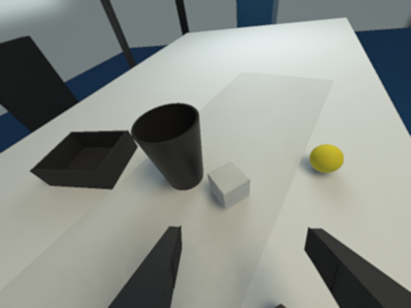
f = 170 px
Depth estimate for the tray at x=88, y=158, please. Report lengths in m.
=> 0.303 m.
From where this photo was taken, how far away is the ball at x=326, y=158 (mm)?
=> Depth: 195 mm.
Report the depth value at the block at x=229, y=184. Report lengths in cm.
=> 18.4 cm, roughly.
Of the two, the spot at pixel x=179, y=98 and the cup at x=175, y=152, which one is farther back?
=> The farther one is the spot at pixel x=179, y=98.
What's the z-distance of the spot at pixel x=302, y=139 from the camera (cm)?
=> Close to 26.0 cm.
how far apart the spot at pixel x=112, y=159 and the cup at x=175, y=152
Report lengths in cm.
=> Around 13.3 cm.
